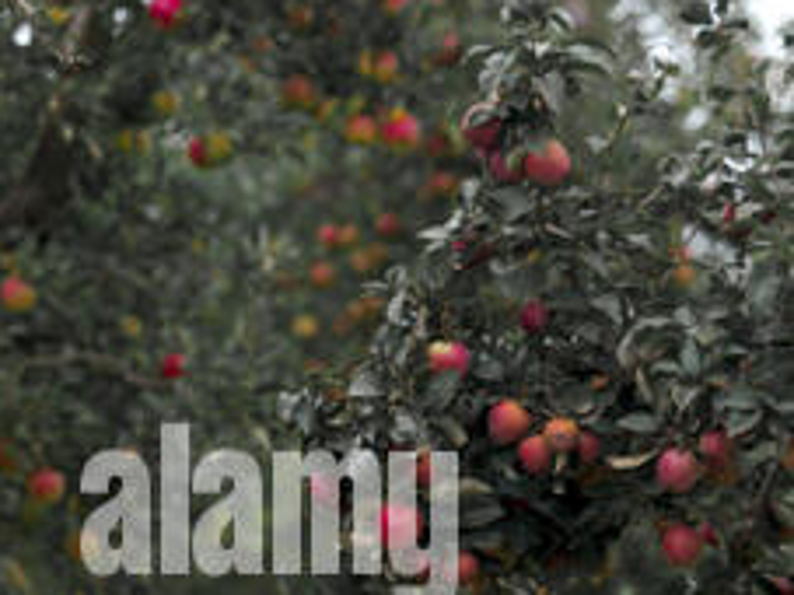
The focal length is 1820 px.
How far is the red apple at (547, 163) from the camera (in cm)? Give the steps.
Edges: (546, 139), (546, 187)
Real size ≈ 9.5 cm
Apparent size = 187 - 139 = 48 px
Depth = focal length · real size / apparent size = 1820 · 9.5 / 48 = 360.2 cm
